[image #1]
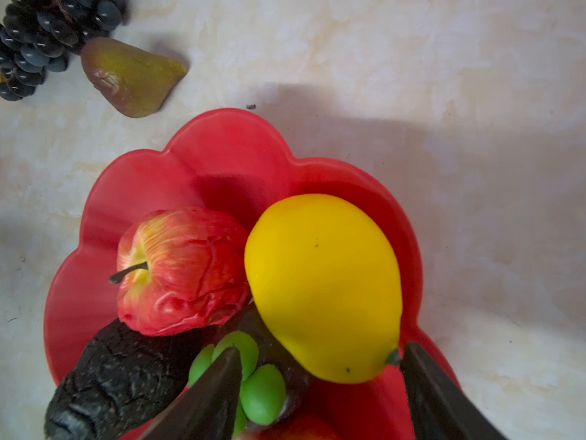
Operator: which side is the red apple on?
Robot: left
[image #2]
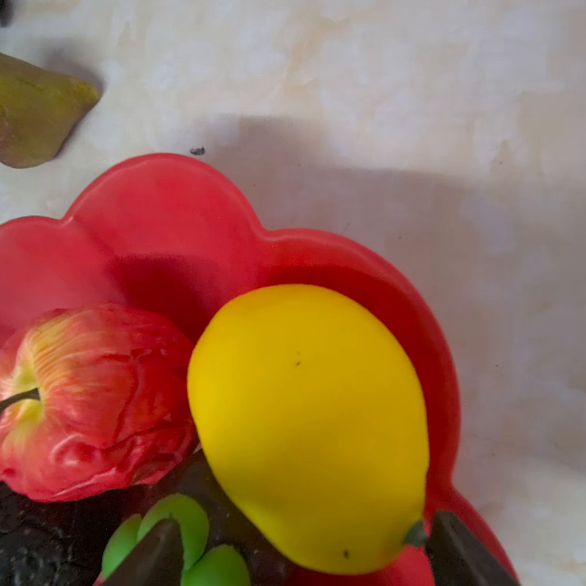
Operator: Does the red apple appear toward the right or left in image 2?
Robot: left
